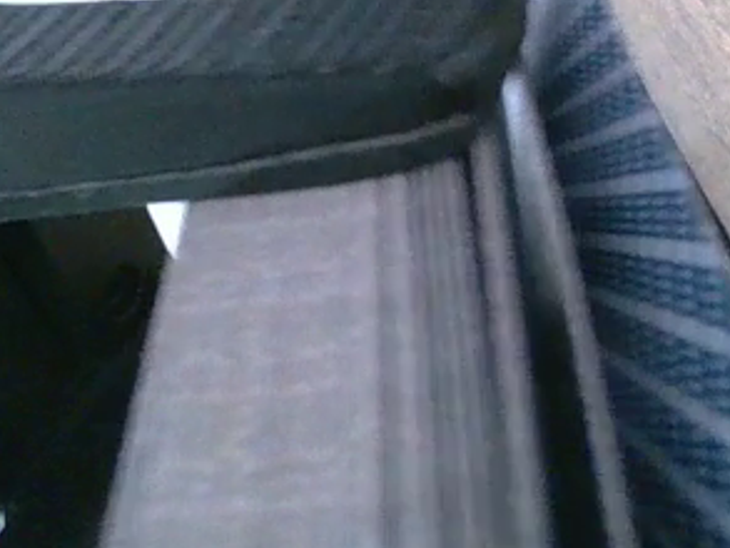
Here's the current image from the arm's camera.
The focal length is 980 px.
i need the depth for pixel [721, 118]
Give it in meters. 0.312 m
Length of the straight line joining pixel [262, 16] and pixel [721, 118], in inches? 11.1 in
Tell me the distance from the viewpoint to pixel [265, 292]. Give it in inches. 2.1 in
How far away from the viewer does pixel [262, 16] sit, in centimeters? 6.0 cm
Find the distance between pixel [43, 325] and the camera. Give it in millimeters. 133 mm
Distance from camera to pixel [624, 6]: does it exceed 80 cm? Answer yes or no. No
